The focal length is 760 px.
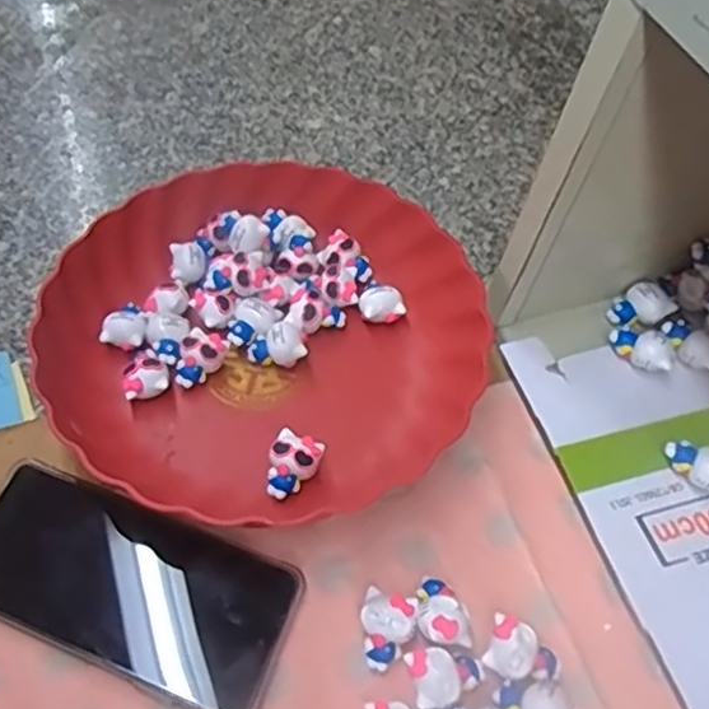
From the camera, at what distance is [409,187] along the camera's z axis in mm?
540

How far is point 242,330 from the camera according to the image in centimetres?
44.2

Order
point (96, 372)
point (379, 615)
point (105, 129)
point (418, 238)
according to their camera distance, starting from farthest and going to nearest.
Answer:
point (105, 129) > point (418, 238) > point (96, 372) > point (379, 615)

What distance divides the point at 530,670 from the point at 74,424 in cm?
25.2

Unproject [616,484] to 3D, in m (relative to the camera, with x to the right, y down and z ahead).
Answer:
(0.134, 0.067, 0.411)

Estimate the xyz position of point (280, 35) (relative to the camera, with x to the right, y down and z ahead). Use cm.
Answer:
(-6.1, -26.4, 61.6)

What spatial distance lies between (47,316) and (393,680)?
25.8 centimetres

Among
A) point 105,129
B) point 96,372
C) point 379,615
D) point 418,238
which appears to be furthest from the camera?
point 105,129

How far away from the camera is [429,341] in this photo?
44.4cm

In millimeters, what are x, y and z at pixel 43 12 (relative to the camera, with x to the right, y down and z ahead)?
(-263, -291, 612)

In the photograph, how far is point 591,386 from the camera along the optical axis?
462 mm

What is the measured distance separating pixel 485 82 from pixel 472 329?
10.86 inches

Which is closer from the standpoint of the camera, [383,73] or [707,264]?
[707,264]

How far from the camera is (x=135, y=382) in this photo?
16.15 inches

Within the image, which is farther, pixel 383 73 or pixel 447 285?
pixel 383 73

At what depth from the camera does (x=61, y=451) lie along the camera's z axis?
40.2 cm

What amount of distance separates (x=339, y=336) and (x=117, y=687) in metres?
0.227

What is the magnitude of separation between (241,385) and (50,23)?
1.285 ft

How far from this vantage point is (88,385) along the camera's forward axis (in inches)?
16.05

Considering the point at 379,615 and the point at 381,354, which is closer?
the point at 379,615

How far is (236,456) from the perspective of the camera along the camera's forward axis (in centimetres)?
40.7

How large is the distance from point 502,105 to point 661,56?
0.290 m

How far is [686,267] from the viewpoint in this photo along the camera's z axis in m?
0.471
